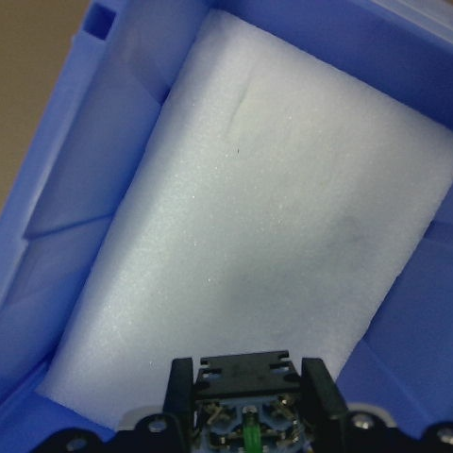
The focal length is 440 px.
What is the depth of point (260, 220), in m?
0.260
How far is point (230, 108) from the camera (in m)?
0.254
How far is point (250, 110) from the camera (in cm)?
25.4
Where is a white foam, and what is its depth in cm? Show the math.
Pixel: (288, 189)
Edges: (124, 198), (369, 321)
Size in pixels = √((369 - 124)² + (321 - 198)²) = 274 px
Real size ≈ 16.5 cm
Distance = focal length · real size / size in pixels = 440 · 16.5 / 274 = 26.5 cm
